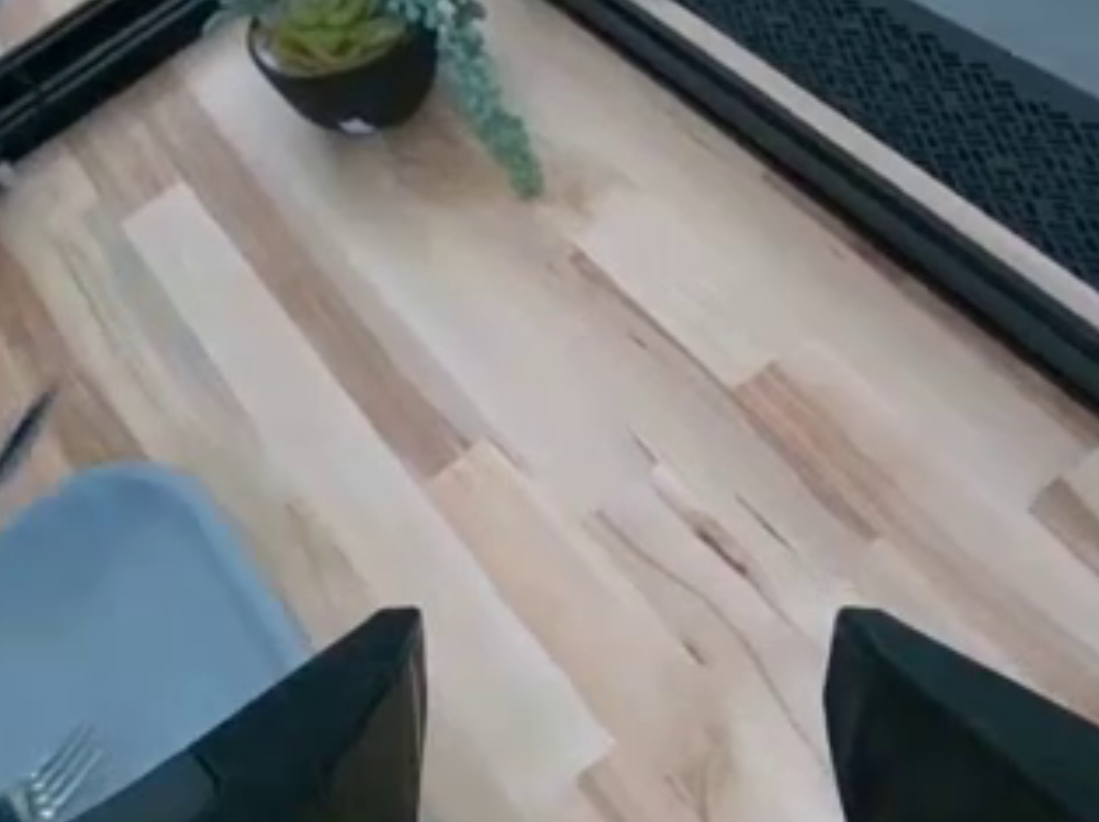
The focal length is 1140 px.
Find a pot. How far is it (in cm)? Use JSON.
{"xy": [355, 99], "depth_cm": 60.1}
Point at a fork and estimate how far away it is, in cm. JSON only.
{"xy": [43, 795], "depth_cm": 47.7}
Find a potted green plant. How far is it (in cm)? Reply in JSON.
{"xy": [355, 5], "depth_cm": 57.8}
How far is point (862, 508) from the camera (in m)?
0.453
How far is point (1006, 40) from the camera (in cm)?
168.7
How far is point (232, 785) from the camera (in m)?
0.070
